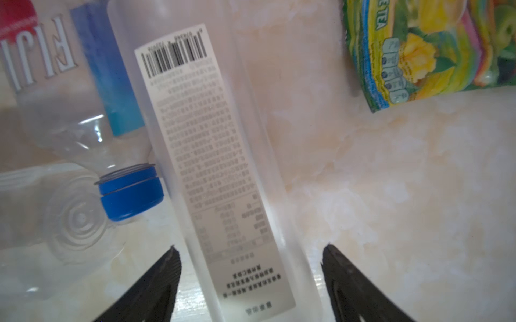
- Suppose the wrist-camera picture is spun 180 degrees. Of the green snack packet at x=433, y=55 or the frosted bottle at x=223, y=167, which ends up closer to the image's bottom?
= the green snack packet
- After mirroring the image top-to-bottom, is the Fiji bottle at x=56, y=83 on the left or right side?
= left
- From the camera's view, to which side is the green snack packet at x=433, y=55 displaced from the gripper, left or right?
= right
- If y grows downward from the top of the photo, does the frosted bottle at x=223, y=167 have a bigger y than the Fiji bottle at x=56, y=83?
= yes
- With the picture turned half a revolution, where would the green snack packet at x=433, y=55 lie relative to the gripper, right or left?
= left
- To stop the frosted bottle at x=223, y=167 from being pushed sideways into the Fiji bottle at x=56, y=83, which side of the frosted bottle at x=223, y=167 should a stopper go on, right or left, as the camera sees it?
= left
